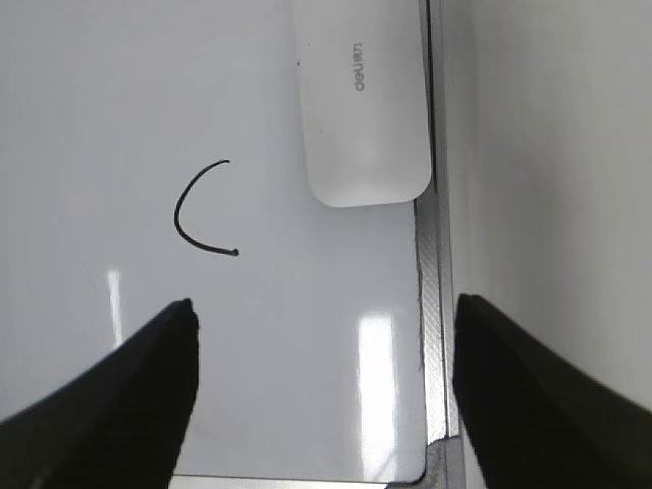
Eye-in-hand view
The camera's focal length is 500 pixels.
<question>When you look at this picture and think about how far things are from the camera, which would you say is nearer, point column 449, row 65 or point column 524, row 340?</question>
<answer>point column 524, row 340</answer>
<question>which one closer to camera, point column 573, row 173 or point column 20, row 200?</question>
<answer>point column 573, row 173</answer>
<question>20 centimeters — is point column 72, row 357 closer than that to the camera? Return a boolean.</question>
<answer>False</answer>
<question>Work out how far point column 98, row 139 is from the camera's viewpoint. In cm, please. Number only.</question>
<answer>30.4</answer>
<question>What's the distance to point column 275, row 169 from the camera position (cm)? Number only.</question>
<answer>28.4</answer>
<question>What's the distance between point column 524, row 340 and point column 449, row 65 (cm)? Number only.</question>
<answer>21.5</answer>
